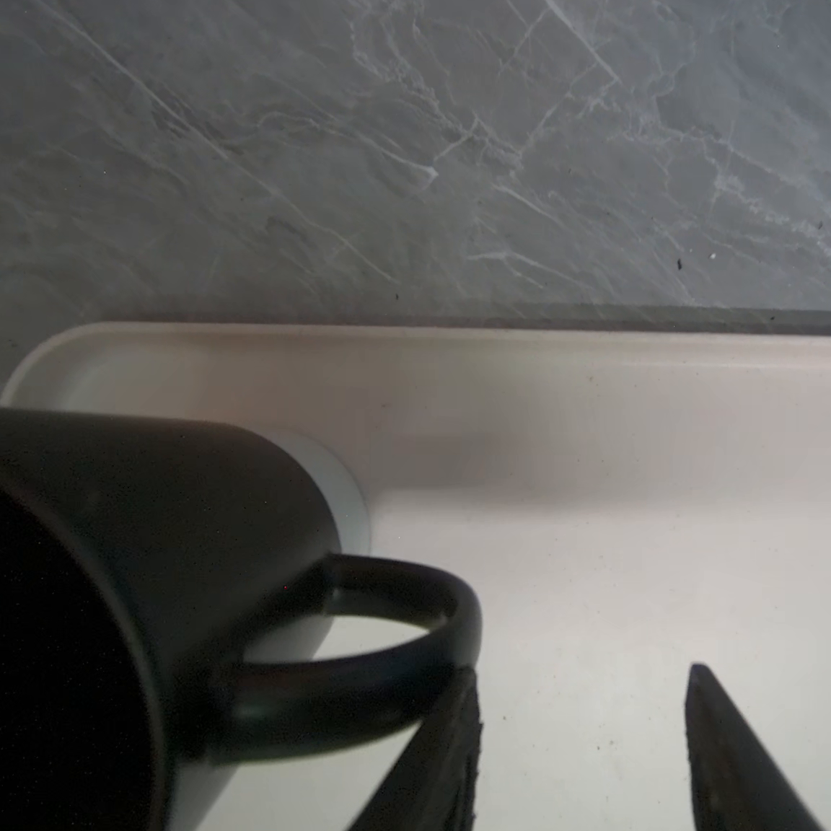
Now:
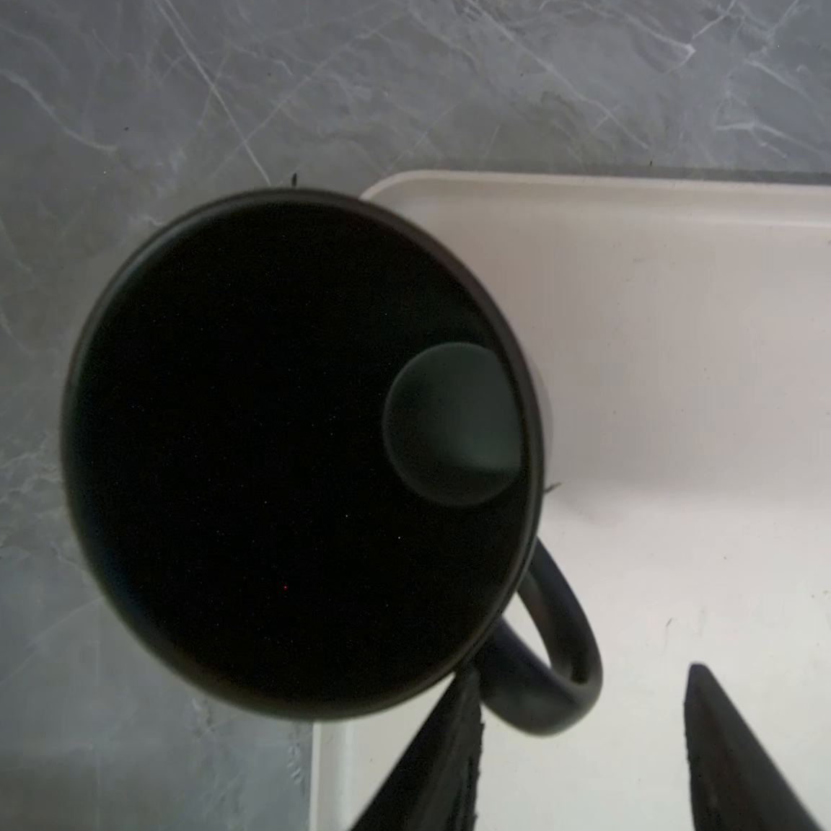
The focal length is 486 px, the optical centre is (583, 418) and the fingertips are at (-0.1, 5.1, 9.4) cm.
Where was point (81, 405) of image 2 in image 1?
out of view
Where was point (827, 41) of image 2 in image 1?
[577, 165]
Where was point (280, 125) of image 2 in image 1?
out of view
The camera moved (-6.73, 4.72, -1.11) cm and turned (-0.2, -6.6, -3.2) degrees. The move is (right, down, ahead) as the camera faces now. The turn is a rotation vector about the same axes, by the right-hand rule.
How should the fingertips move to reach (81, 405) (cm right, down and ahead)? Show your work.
In image 1: out of view, so can't triangulate
Estimated depth ≈ 8.3 cm
Right of the camera = (x − centre x) × depth / focal length = (81 − 583) × 8.3 / 486 = -8.6 cm
Down from the camera = (y − centre y) × depth / focal length = (405 − 418) × 8.3 / 486 = -0.2 cm
Offset = (right, down, depth) − fingertips = (-8.6, -0.2, 8.3) − (-0.1, 5.1, 9.4) = (-8.5, -5.3, -1.1) cm
Between the fingers? no
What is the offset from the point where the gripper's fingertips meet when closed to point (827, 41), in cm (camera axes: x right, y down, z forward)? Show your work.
In image 1: (577, 165)
Lens distortion: small
Corrected for the turn = (577, 165) rotated by (0.2, 6.6, 3.2) degrees = (648, 163)
Parallax in x = 648 − 827 = -179 px
Pixels from centre = 648 − 583 = 65 px
Depth = (focal length × move right − pixels from centre × move ahead) / parallax = (486 × (-6.73) − 65 × (-1.11)) / (-179) = (-3270.78 − (-72.15)) / (-179) = -3198.63 / (-179) = 17.9 cm
Right of the camera ≈ 9.0 cm
Down from the camera ≈ -13.0 cm
Offset = (right, down, depth) − fingertips = (9.0, -13.0, 17.9) − (-0.1, 5.1, 9.4) = (9.1, -18.1, 8.5) cm
Between the fingers? no
